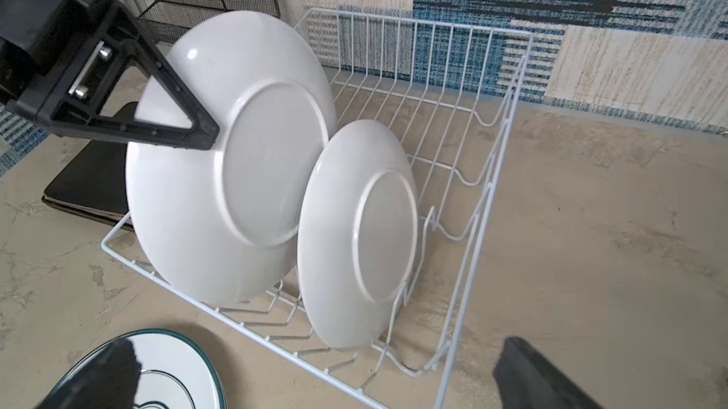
Want the gripped plate seen at (229, 170) farther from the image centre? Push it from which side, right or left? Answer in JSON. -> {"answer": "right"}
Would the gripped plate seen at (229, 170) be on the left or right hand side of a person looking over the camera's shoulder? Answer in JSON. -> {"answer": "left"}
